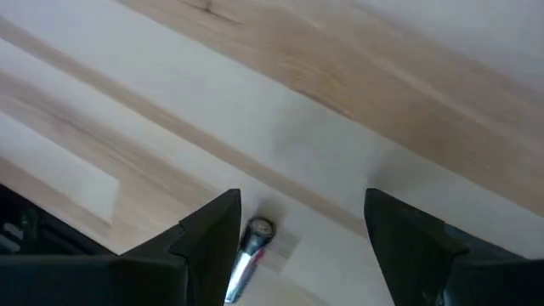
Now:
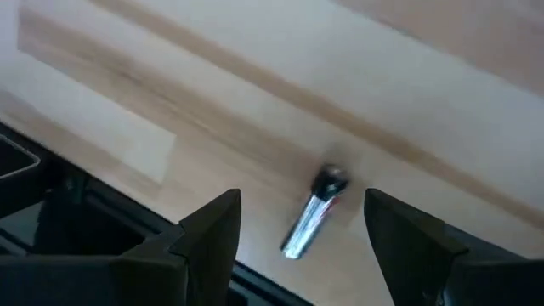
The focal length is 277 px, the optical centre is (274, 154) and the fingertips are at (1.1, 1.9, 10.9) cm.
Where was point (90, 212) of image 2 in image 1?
[46, 246]
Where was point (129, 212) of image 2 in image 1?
[83, 247]
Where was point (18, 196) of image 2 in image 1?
out of view
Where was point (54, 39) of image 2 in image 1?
out of view
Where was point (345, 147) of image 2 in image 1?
[273, 202]
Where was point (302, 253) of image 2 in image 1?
[236, 298]
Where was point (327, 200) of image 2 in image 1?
[253, 254]
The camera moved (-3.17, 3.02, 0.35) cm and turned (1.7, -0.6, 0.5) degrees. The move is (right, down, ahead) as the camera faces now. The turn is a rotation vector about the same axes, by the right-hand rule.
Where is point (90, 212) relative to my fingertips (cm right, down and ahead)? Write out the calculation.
Match in image 1: (46, 246)
Lens distortion: small
Corrected for the turn = (46, 246) rotated by (-1.7, 0.6, -0.5) degrees = (49, 256)
Disparity in y = 256 - 212 = 44 px
Pixels from centre = 256 - 154 = 102 px
Depth = (focal length * move down - pixels from centre * move ahead) / disparity = (277 * 3.02 - 102 * 0.35) / 44 = (836.54 - 35.7) / 44 = 800.84 / 44 = 18.2 cm
Right of the camera ~ -12.3 cm
Down from the camera ~ 3.9 cm
From the fingertips = (right, down, depth) - fingertips = (-12.3, 3.9, 18.2) - (1.1, 1.9, 10.9) = (-13.4, 2.0, 7.3) cm
Between the fingers? no
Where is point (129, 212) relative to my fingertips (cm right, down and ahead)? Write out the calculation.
Match in image 1: (83, 247)
Lens distortion: small
Corrected for the turn = (83, 247) rotated by (-1.7, 0.6, -0.5) degrees = (86, 257)
Disparity in y = 257 - 212 = 45 px
Pixels from centre = 257 - 154 = 103 px
Depth = (focal length * move down - pixels from centre * move ahead) / disparity = (277 * 3.02 - 103 * 0.35) / 45 = (836.54 - 36.05) / 45 = 800.49 / 45 = 17.8 cm
Right of the camera = (x - centre x) * depth / focal length = (129 - 274) * 17.8 / 277 = -9.3 cm
Down from the camera = (y - centre y) * depth / focal length = (212 - 154) * 17.8 / 277 = 3.7 cm
From the fingertips = (right, down, depth) - fingertips = (-9.3, 3.7, 17.8) - (1.1, 1.9, 10.9) = (-10.4, 1.8, 6.9) cm
Between the fingers? no
